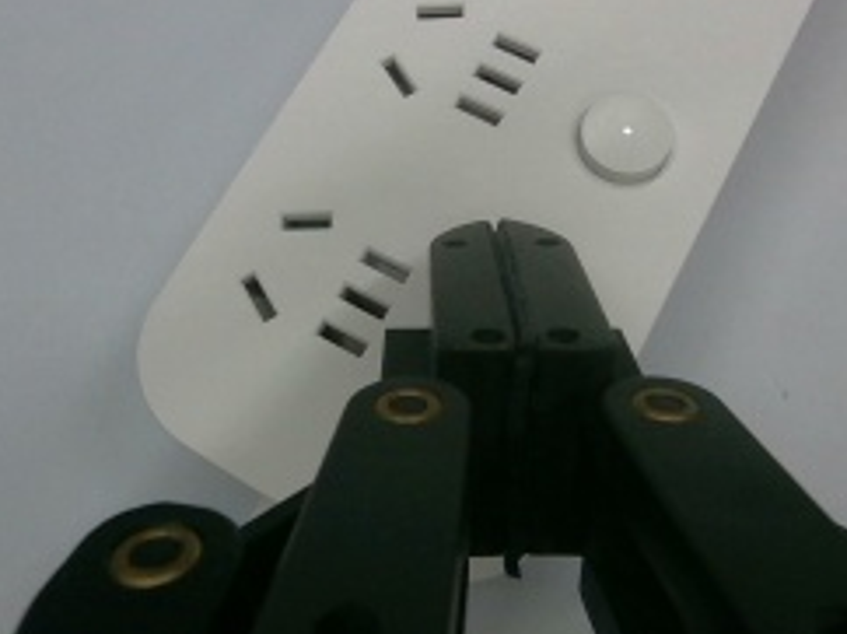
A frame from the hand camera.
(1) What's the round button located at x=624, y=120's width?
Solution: ~0.015 metres.
